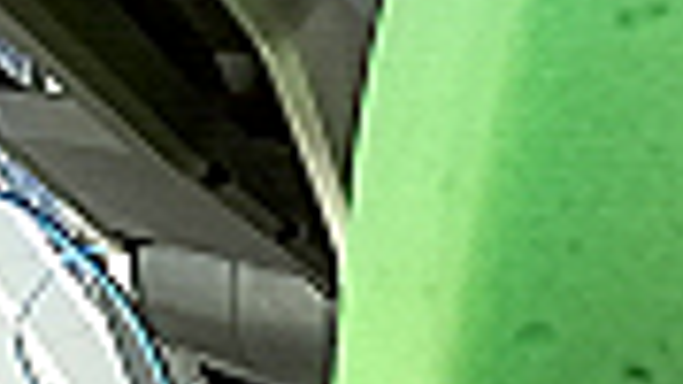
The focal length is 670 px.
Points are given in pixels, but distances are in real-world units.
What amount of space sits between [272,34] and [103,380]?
106.1 cm

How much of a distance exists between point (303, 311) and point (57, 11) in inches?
5.73

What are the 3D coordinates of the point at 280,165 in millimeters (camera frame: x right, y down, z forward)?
(-19, -8, 212)

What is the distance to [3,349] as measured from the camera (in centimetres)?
118.2

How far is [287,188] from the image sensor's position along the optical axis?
214 millimetres

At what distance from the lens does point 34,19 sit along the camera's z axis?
16.1 cm

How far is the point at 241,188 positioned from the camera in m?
0.201

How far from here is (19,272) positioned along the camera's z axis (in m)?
1.151

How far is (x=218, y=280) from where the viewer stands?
0.289 metres

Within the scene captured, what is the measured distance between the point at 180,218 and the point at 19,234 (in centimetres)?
107.6

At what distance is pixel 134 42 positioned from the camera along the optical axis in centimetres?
17.6

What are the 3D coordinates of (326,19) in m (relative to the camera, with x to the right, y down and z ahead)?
(-0.004, -0.048, 0.193)

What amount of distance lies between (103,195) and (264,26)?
11.2cm

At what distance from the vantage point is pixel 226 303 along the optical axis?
290 millimetres

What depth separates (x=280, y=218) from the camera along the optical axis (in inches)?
8.40

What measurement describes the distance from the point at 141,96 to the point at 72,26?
2.2 centimetres

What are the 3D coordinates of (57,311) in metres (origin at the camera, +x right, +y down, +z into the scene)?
(-0.474, 0.202, 1.163)
